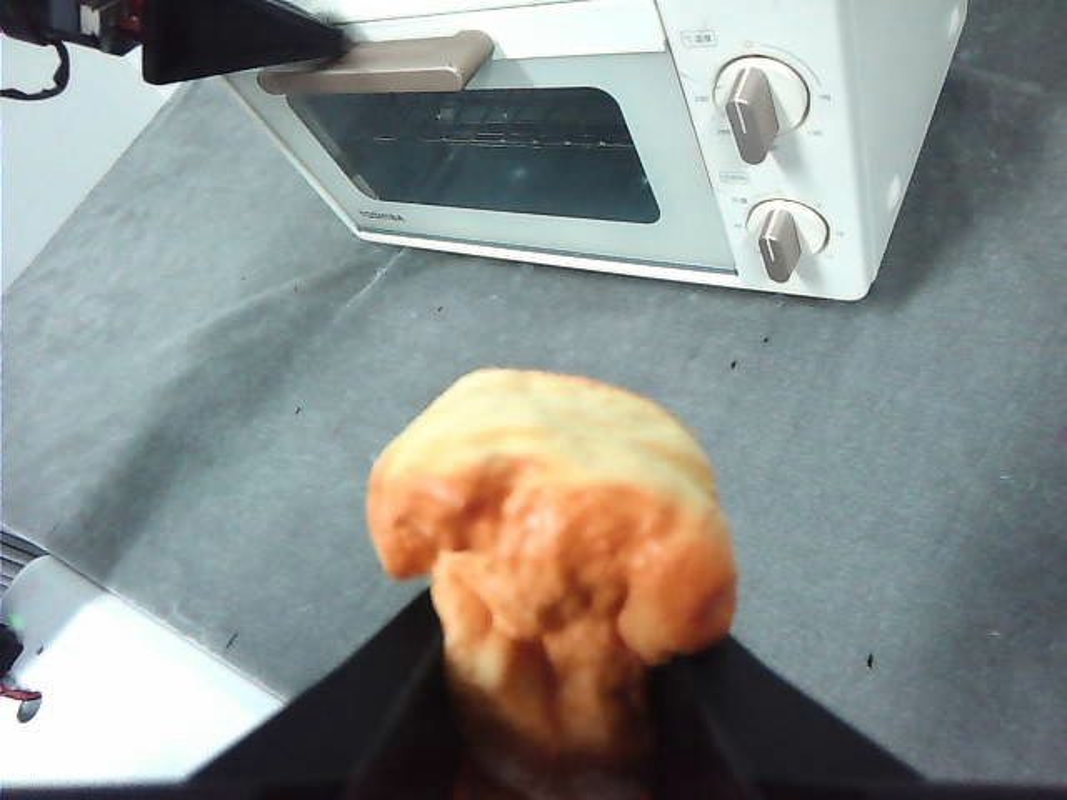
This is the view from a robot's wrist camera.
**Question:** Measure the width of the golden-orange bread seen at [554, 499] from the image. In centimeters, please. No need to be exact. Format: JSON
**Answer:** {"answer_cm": 4}

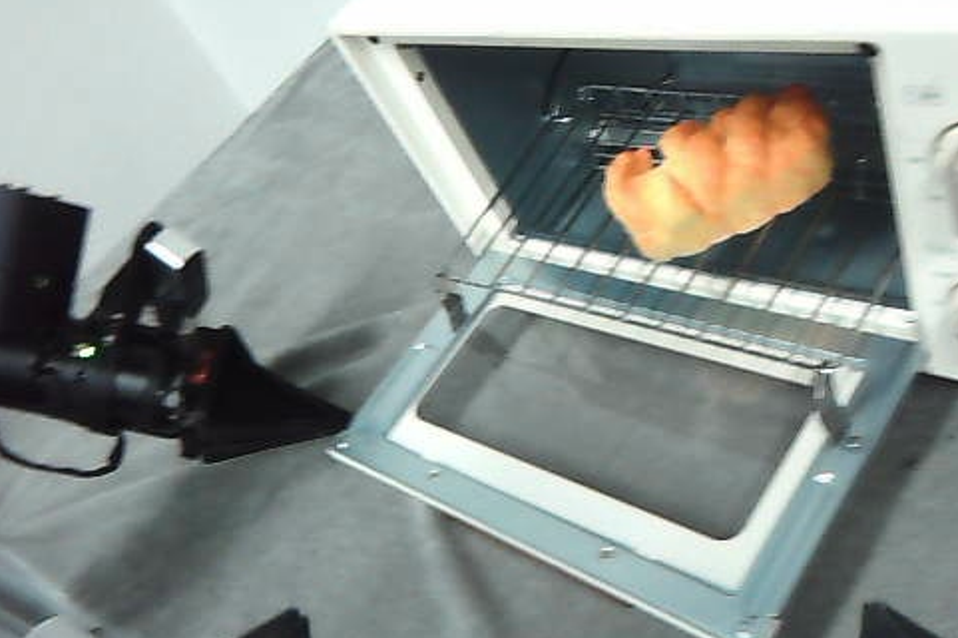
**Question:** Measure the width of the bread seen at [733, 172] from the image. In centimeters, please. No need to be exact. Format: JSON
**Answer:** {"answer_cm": 5}

